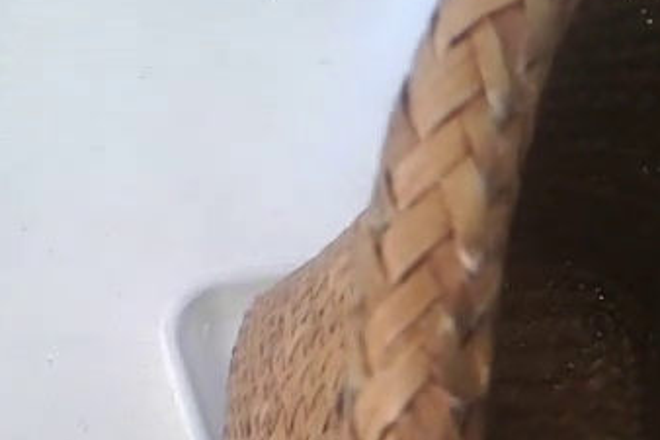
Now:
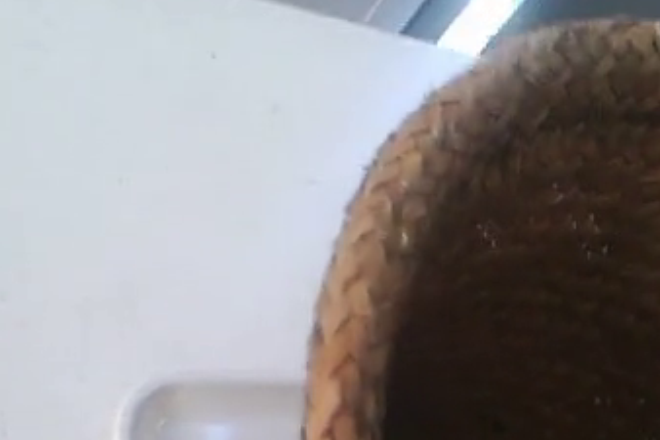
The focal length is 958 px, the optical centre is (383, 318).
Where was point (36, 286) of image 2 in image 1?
[57, 209]
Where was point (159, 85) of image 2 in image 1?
out of view
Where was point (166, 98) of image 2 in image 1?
out of view
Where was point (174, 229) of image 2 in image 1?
[189, 129]
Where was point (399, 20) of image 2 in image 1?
out of view
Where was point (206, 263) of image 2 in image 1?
[228, 158]
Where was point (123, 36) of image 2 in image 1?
out of view
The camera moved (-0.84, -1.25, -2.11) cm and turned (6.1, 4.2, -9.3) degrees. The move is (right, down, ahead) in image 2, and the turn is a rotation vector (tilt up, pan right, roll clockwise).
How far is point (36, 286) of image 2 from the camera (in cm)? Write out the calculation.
In image 1: (57, 209)
Lens distortion: small
Corrected for the turn = (57, 209) rotated by (-6.1, -4.2, 9.3) degrees = (-5, 252)
Parallax in x = -5 - 36 = -41 px
Pixels from centre = -5 - 383 = -388 px
Depth = (focal length × move right - pixels from centre × move ahead) / parallax = (958 × (-0.84) - (-388) × (-2.11)) / (-41) = (-804.72 - 818.68) / (-41) = -1623.4 / (-41) = 39.6 cm
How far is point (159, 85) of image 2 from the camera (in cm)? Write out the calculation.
In image 1: out of view, so can't triangulate
Depth ≈ 49.1 cm
